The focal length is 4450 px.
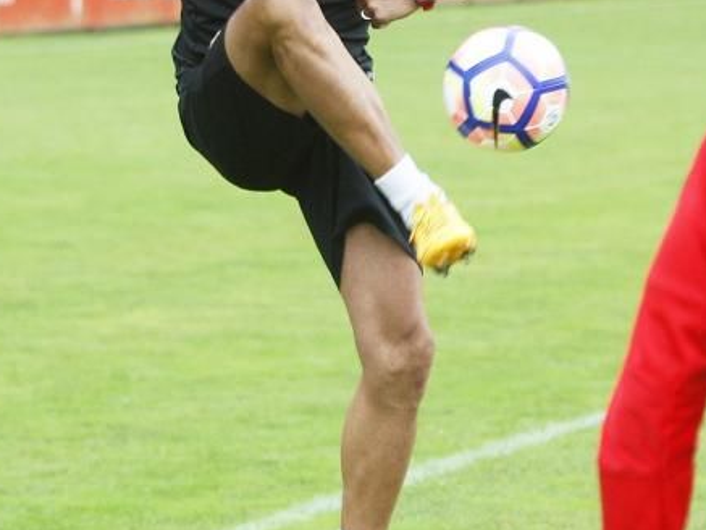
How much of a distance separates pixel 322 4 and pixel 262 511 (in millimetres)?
2746

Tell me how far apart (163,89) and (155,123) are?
3511 millimetres

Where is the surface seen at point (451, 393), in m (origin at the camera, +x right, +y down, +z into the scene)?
(0.36, 0.47, 16.33)

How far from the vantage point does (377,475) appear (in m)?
10.4

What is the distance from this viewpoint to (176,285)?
2061 cm

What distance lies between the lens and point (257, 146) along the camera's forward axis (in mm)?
10624

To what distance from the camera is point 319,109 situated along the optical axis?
987 centimetres

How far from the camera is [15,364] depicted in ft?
56.8

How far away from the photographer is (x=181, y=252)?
2230cm

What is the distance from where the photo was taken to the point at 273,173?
10804mm

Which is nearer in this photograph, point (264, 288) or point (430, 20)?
point (264, 288)

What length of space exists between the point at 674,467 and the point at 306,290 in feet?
51.3

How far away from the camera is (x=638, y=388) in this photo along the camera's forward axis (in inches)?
191

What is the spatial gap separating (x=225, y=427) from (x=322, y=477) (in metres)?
1.35

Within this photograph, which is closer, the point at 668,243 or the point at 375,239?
the point at 668,243

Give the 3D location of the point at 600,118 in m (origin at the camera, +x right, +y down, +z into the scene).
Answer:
(1.84, -1.09, 33.06)

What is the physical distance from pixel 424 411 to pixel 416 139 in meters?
14.5

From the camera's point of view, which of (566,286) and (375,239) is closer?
(375,239)

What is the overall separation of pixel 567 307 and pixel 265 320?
1.42 meters

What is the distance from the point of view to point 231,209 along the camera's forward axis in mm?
24982

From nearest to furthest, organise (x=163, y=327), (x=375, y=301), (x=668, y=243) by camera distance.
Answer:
(x=668, y=243) → (x=375, y=301) → (x=163, y=327)

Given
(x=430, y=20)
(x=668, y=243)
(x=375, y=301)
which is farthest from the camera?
(x=430, y=20)

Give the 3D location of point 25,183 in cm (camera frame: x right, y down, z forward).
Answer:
(-195, -49, 2657)
